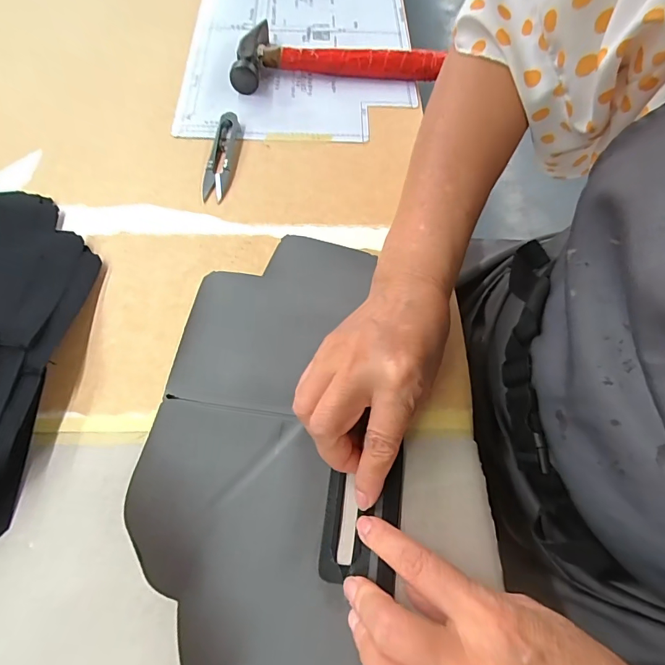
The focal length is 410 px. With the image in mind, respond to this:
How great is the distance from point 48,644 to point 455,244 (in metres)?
0.335

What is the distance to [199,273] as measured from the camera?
330mm

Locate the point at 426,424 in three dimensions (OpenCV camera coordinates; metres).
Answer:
(0.064, 0.063, 0.282)

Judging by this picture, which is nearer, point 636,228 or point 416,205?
point 636,228

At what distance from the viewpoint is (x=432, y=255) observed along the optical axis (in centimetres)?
27.4

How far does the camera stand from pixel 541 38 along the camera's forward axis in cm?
26.5

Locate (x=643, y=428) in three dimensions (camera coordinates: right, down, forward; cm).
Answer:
(16.3, 5.0, 21.7)

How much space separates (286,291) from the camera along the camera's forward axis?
327mm

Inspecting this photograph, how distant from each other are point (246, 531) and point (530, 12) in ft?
1.223

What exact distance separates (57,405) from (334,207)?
261 mm

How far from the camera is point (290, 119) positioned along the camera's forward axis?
410 mm

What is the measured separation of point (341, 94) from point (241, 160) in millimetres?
138

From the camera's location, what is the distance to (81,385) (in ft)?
0.935

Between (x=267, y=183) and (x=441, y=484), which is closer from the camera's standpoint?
(x=441, y=484)

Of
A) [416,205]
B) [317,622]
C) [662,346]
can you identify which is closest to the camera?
[662,346]

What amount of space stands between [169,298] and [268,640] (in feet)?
0.768

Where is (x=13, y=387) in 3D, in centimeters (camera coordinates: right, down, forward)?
(-20.0, 3.5, 25.9)

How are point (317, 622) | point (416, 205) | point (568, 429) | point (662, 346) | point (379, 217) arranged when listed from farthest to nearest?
point (379, 217)
point (416, 205)
point (568, 429)
point (317, 622)
point (662, 346)

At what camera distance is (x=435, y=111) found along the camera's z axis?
307mm

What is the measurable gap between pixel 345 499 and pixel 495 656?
0.356 feet

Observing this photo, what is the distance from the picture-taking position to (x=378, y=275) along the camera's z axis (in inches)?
11.43

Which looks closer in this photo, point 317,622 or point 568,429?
point 317,622

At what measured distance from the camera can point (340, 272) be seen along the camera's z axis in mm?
332
